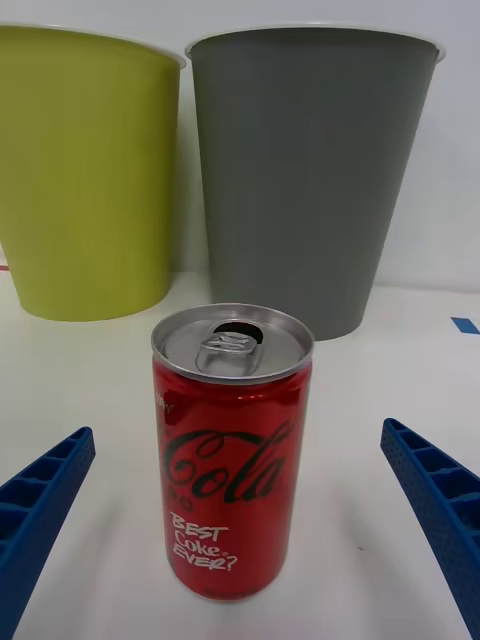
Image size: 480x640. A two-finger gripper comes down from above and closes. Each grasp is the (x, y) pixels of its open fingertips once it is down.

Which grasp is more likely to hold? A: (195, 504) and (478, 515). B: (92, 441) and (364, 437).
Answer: B

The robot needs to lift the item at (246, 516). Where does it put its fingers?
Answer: [[124, 407], [334, 412]]

